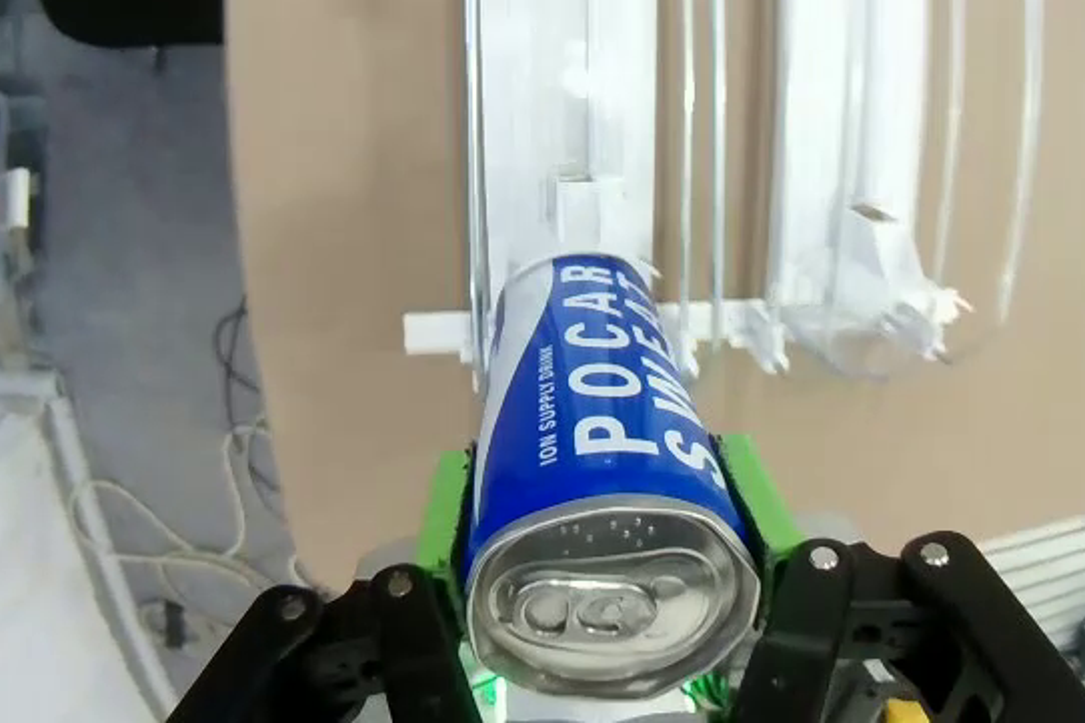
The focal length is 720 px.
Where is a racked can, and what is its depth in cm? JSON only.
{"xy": [611, 573], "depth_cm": 10.7}
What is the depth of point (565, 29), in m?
0.255
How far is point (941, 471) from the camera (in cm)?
34.7
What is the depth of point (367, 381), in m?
0.298
